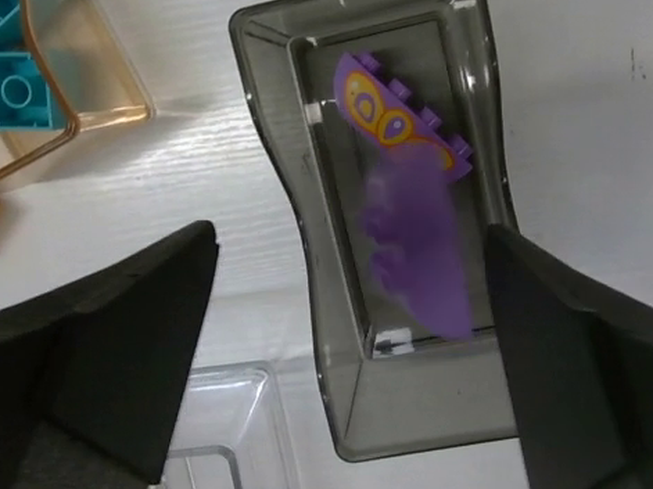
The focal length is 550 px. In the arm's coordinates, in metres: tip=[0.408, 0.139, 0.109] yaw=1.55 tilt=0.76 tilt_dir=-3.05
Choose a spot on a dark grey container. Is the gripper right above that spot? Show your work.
Dark grey container: at (272, 115)
Spot straight below the gripper: (378, 187)
Error right in the picture: about -0.030 m
Error up in the picture: about 0.032 m
Picture right, in the arm's axes = (cos(yaw), sin(yaw)) = (cos(1.55), sin(1.55)) = (0.021, 1.000)
Picture up, in the arm's axes = (-sin(yaw), cos(yaw)) = (-1.000, 0.021)
Move = error right * picture right + error up * picture up = -0.030 * (0.021, 1.000) + 0.032 * (-1.000, 0.021) = (-0.033, -0.029) m
Target = tip + move = (0.408, 0.139) + (-0.033, -0.029) = (0.375, 0.110) m
Length of the move = sqrt((-0.033)^2 + (-0.029)^2) = 0.044 m
Lined up (within 0.02 m)? 0.044 >= 0.02, so no
